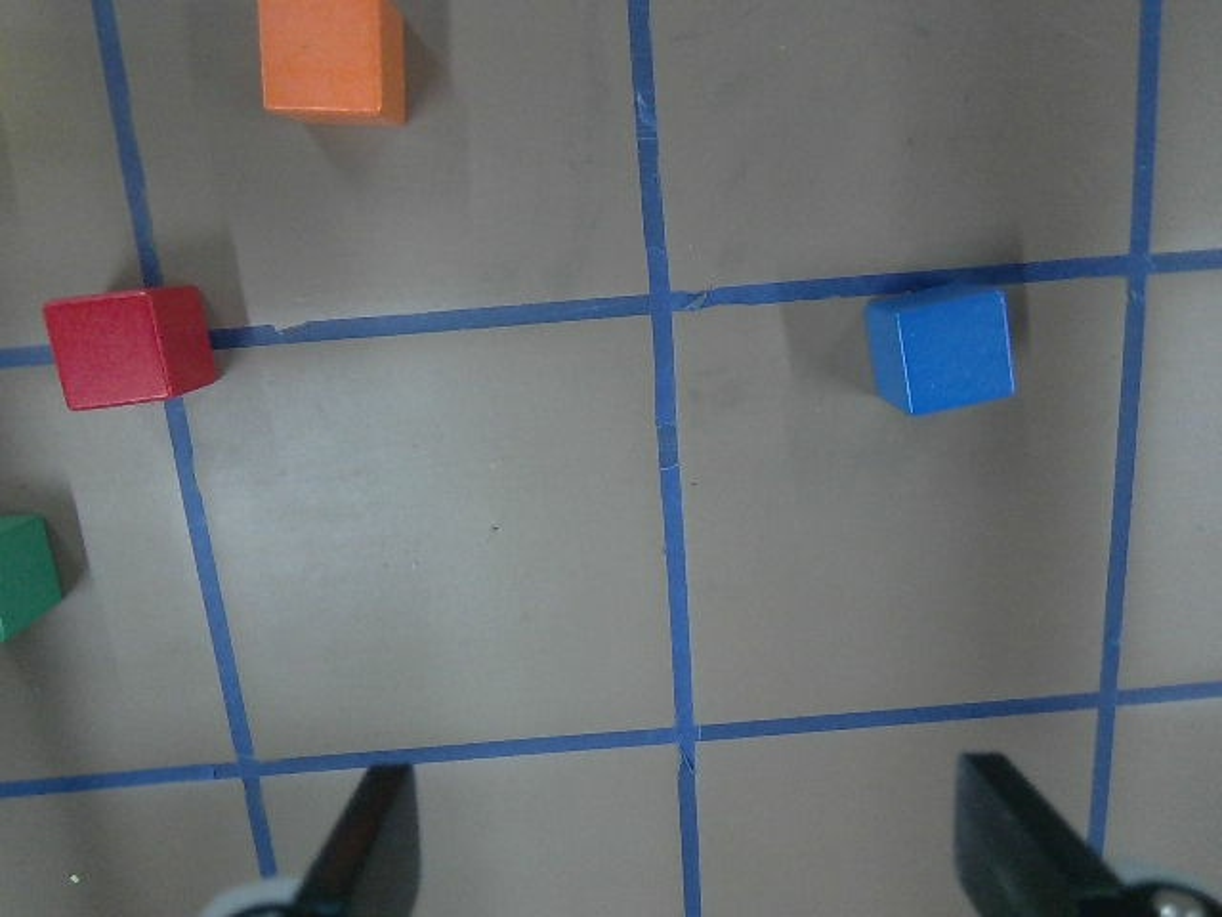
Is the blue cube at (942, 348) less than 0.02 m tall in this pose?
No.

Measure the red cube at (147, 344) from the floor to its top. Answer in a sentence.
In this pose, the height of the red cube at (147, 344) is 0.050 m.

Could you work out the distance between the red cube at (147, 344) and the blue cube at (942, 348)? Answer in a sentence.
Measured in 3D, the distance from the red cube at (147, 344) to the blue cube at (942, 348) is 0.348 m.

